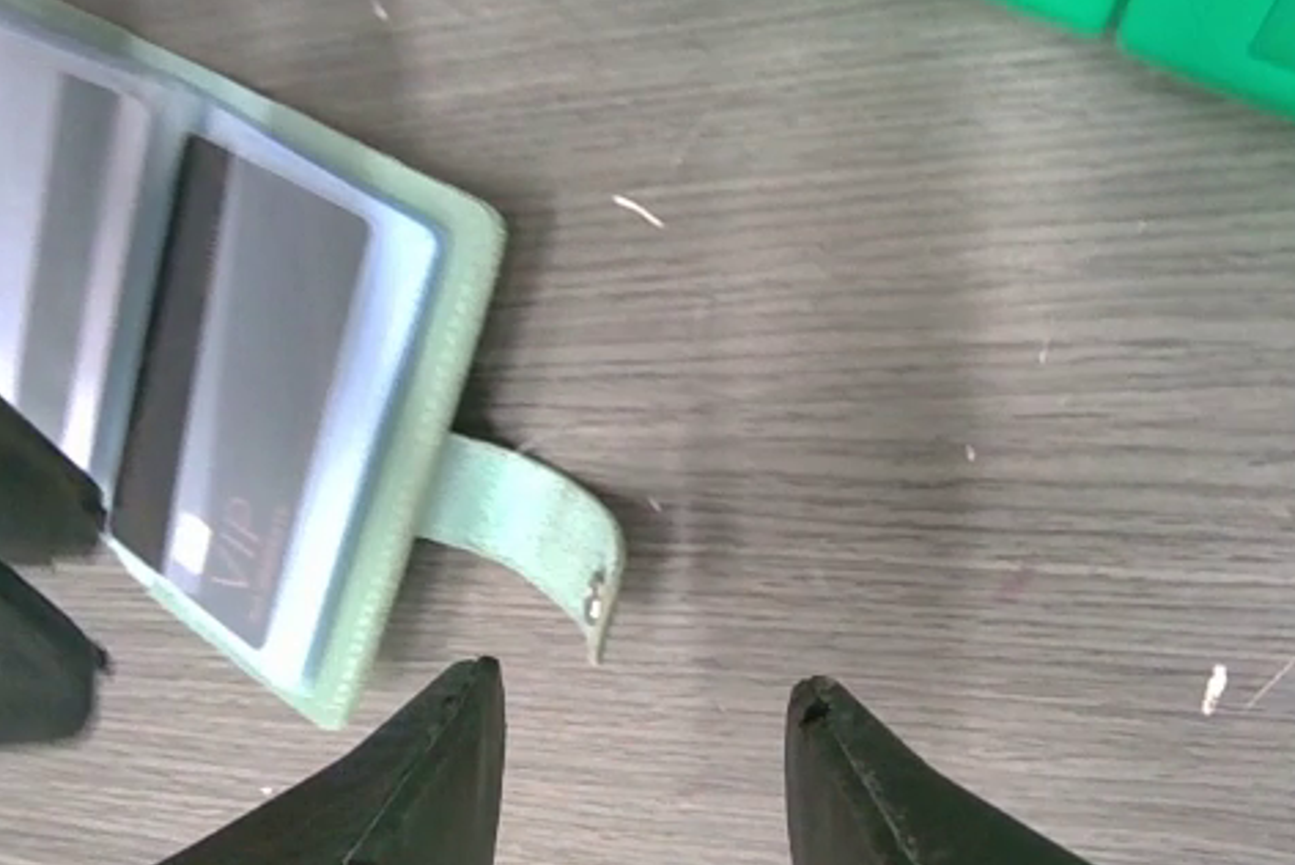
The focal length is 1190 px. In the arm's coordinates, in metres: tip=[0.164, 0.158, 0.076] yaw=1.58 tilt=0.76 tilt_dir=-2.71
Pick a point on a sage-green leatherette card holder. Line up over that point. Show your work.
Sage-green leatherette card holder: at (187, 270)
Going straight down, the gripper lands at: (785, 590)
Offset right in the picture ~ -0.112 m
Offset up in the picture ~ 0.057 m
Picture right, in the arm's axes = (cos(yaw), sin(yaw)) = (cos(1.58), sin(1.58)) = (-0.009, 1.000)
Picture up, in the arm's axes = (-sin(yaw), cos(yaw)) = (-1.000, -0.009)
Move = offset right * picture right + offset up * picture up = -0.112 * (-0.009, 1.000) + 0.057 * (-1.000, -0.009) = (-0.056, -0.113) m
Target = tip + move = (0.164, 0.158) + (-0.056, -0.113) = (0.108, 0.045) m
Length of the move = sqrt((-0.056)**2 + (-0.113)**2) = 0.126 m
Lined up to begin with (within 0.02 m)? 0.126 >= 0.02, so no
